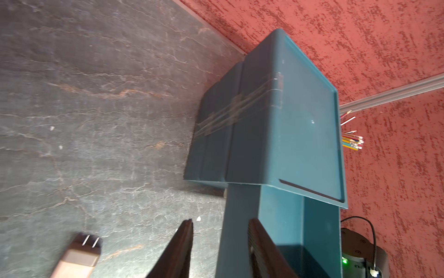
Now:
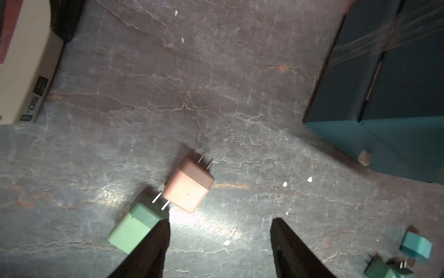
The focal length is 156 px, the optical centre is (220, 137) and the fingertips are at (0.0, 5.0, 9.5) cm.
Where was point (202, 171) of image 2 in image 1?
[84, 253]
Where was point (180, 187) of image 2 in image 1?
[61, 276]
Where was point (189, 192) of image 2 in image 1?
[72, 276]
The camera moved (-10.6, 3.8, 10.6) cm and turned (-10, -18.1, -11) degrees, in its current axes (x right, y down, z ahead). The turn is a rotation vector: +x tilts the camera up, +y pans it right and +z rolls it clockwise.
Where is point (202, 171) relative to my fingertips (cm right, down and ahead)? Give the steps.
Match in image 1: (84, 253)
Lens distortion: small
Without the rotation = (84, 253) rotated by (10, 18.1, 11) degrees = (149, 183)
Disparity in x = 149 - 202 = -53 px
Pixels from centre = 149 - 220 = -71 px
Depth = (focal length · move right - pixels from centre · move ahead) / disparity = (156 · (-10.6) - (-71) · 10.6) / (-53) = (-1653.6 - (-752.6)) / (-53) = -901 / (-53) = 17.0 cm
Right of the camera ≈ -1.9 cm
Down from the camera ≈ 3.4 cm
From the fingertips = (right, down, depth) - fingertips = (-1.9, 3.4, 17.0) - (0.0, 5.0, 9.5) = (-1.9, -1.6, 7.5) cm
Between the fingers? no
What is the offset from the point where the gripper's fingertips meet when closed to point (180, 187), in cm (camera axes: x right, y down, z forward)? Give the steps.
Match in image 1: (61, 276)
Lens distortion: small
Without the rotation = (61, 276) rotated by (10, 18.1, 11) degrees = (135, 193)
Disparity in x = 135 - 180 = -45 px
Pixels from centre = 135 - 220 = -85 px
Depth = (focal length · move right - pixels from centre · move ahead) / disparity = (156 · (-10.6) - (-85) · 10.6) / (-45) = (-1653.6 - (-901)) / (-45) = -752.6 / (-45) = 16.7 cm
Right of the camera ≈ -4.2 cm
Down from the camera ≈ 5.0 cm
From the fingertips = (right, down, depth) - fingertips = (-4.2, 5.0, 16.7) - (0.0, 5.0, 9.5) = (-4.2, 0.0, 7.2) cm
Between the fingers? no
